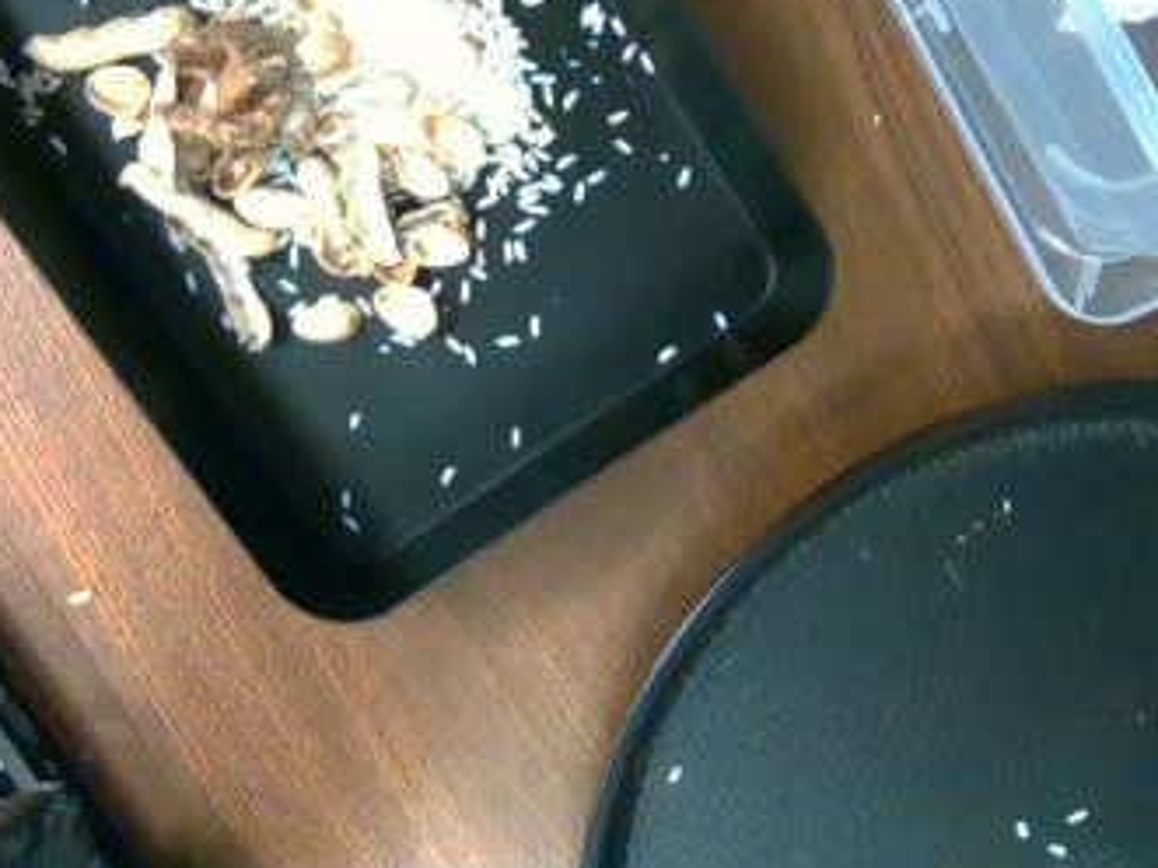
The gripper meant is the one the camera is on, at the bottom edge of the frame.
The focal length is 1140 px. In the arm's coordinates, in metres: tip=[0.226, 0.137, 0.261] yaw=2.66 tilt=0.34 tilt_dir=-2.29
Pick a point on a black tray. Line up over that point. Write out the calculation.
Black tray: at (673, 281)
Spot straight below the gripper: (584, 447)
Offset right in the picture ≈ 0.027 m
Offset up in the picture ≈ 0.051 m
Picture right, in the arm's axes = (cos(yaw), sin(yaw)) = (cos(2.66), sin(2.66)) = (-0.886, 0.463)
Picture up, in the arm's axes = (-sin(yaw), cos(yaw)) = (-0.463, -0.886)
Move = offset right × picture right + offset up × picture up = 0.027 × (-0.886, 0.463) + 0.051 × (-0.463, -0.886) = (-0.048, -0.033) m
Target = tip + move = (0.226, 0.137) + (-0.048, -0.033) = (0.178, 0.104) m
Distance to move = √((-0.048)² + (-0.033)²) = 0.058 m
Lined up already (within 0.02 m)? 0.058 ≥ 0.02, so no
